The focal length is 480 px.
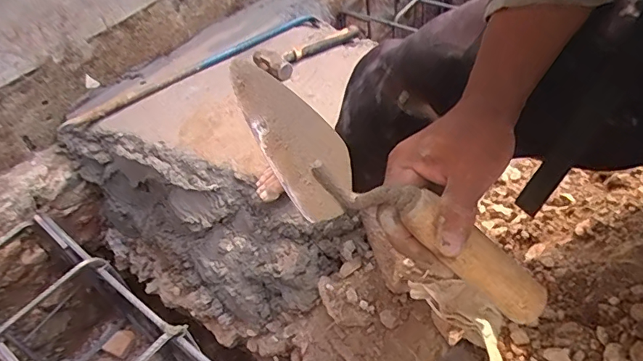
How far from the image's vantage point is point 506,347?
0.464m

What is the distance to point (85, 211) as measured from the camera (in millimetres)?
1102

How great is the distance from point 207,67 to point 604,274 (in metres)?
0.924

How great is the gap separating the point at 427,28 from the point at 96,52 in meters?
0.807

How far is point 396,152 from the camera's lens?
0.338m

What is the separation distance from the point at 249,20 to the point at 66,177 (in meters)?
0.612

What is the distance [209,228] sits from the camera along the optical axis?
941 mm

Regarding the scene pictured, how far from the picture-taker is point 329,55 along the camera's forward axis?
118.0cm

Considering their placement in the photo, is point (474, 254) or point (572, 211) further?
point (572, 211)

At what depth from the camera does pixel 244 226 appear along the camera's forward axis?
0.924 meters

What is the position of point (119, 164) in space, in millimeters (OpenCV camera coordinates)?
(-422, -34, 1005)

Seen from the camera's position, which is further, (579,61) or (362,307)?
(362,307)

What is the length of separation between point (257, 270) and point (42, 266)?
0.522 m

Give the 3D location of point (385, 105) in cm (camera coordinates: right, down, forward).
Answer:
(7.1, -8.3, 53.5)

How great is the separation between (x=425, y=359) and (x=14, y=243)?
0.829 meters

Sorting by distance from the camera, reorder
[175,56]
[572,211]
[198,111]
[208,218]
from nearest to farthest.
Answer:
[572,211] → [208,218] → [198,111] → [175,56]

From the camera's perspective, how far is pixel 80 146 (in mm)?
1013

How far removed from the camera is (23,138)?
96.9 centimetres

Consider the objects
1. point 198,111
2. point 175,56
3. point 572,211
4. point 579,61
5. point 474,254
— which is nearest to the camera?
point 474,254

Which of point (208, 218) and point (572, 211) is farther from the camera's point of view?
point (208, 218)

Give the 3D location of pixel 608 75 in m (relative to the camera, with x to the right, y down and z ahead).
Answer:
(0.237, -0.087, 0.397)

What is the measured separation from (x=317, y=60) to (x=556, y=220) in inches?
27.74

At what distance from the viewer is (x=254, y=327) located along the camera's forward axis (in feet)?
3.019
